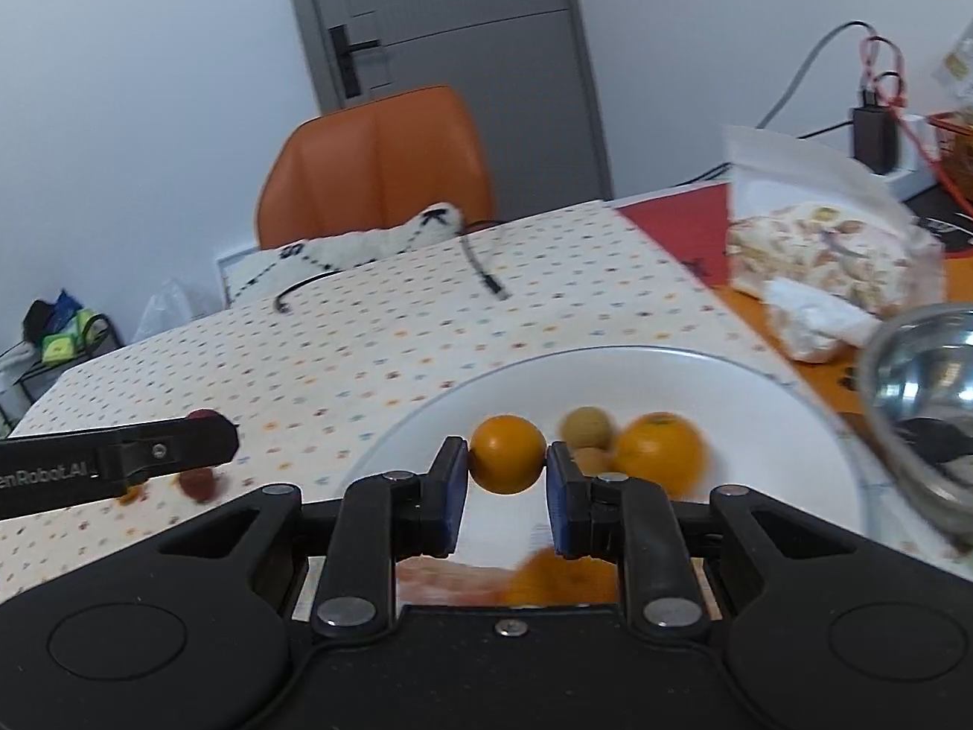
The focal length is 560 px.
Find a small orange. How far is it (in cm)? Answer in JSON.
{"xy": [505, 444], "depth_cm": 13.0}
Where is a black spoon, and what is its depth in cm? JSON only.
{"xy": [935, 440], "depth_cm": 19.3}
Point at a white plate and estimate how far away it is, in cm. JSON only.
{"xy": [770, 440], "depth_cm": 21.0}
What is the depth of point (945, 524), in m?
0.15
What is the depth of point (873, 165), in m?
0.46
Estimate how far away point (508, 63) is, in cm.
164.8
